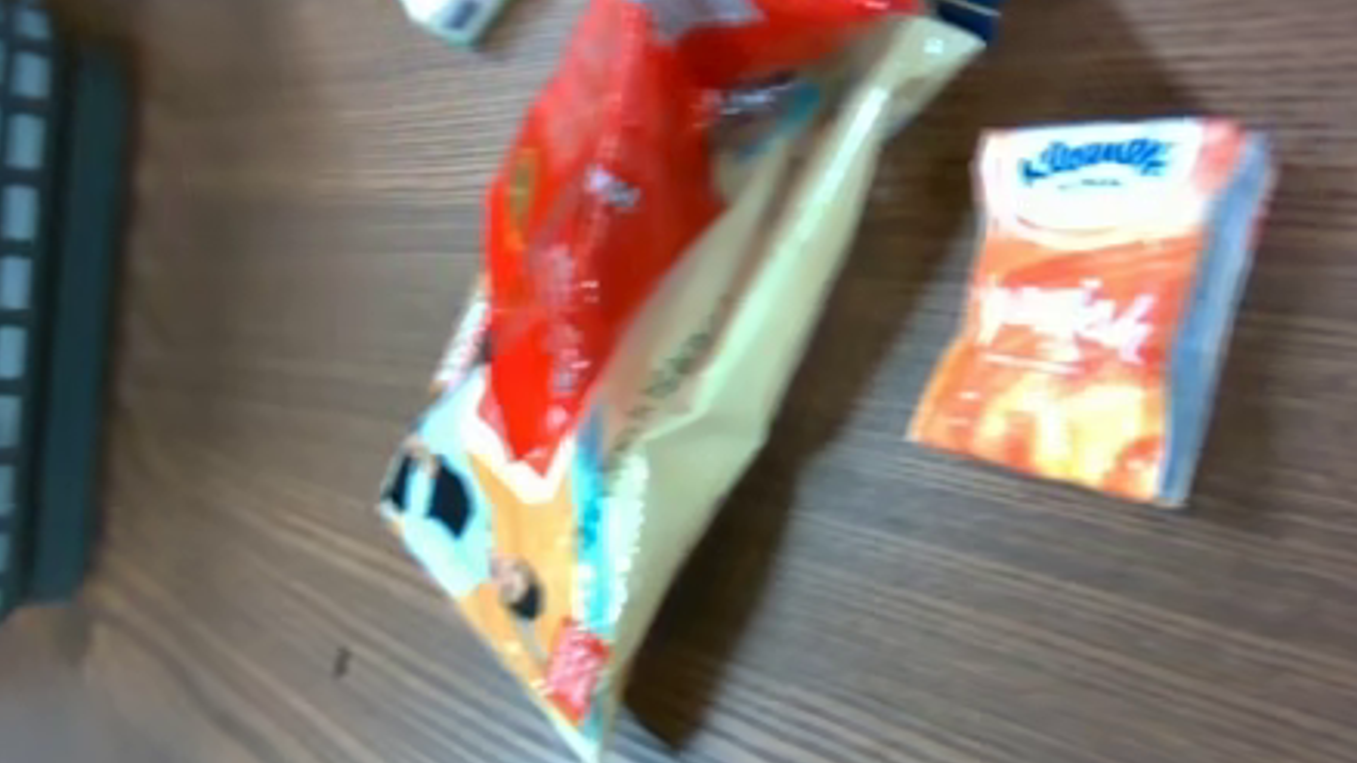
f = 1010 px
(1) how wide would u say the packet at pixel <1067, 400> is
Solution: 0.050 meters
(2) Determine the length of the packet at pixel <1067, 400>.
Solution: 0.071 meters
